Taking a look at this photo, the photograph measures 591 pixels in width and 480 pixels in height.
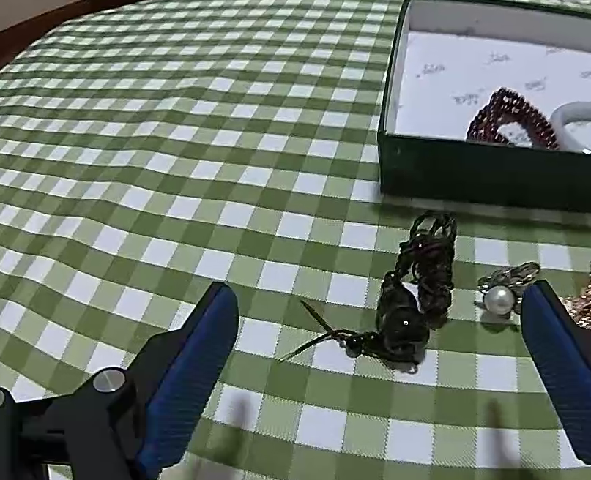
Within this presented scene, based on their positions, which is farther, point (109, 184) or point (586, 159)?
point (109, 184)

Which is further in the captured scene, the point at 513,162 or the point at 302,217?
the point at 302,217

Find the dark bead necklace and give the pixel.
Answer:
(418, 287)

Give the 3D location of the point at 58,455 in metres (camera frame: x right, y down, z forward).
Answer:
(-0.048, 0.043, 0.072)

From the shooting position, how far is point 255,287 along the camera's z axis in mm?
184

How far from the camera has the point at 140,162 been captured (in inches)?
9.75

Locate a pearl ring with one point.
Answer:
(502,295)

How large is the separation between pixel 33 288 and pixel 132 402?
14.8 centimetres

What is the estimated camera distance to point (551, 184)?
0.18 metres

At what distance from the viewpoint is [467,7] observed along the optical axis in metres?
0.31

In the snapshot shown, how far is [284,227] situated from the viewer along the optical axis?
0.20 metres

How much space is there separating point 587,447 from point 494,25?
0.35m

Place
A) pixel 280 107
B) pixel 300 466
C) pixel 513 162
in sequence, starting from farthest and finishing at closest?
pixel 280 107 → pixel 513 162 → pixel 300 466

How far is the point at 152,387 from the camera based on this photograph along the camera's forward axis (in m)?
0.08

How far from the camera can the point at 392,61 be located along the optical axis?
23.2cm

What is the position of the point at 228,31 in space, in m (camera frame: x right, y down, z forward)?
(-0.066, -0.182, 0.371)

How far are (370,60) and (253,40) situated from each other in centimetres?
10.7

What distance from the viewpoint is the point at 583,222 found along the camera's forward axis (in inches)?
7.23

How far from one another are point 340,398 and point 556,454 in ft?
0.25
